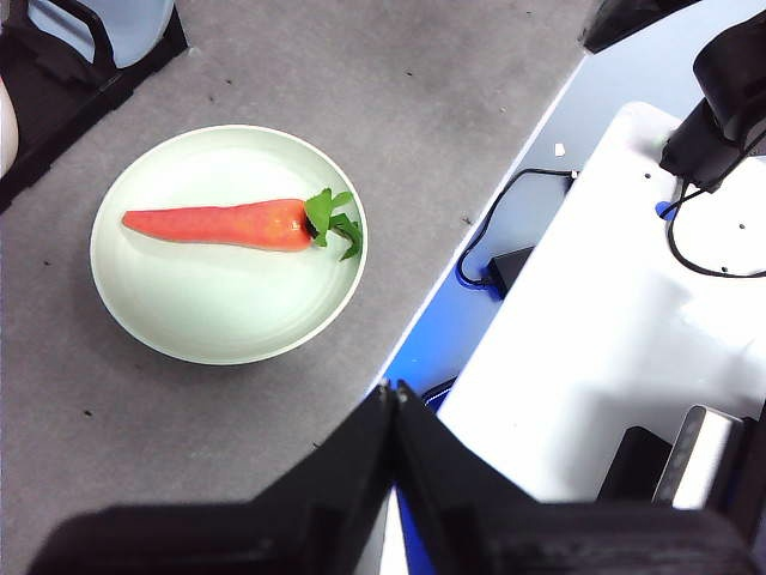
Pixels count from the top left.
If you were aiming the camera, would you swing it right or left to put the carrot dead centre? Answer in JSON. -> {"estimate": "left"}
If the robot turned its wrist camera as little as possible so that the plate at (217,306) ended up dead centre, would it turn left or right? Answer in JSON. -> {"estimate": "left"}
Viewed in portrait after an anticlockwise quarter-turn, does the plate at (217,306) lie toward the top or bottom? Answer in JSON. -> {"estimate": "bottom"}
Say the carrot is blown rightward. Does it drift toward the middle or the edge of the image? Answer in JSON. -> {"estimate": "the middle"}
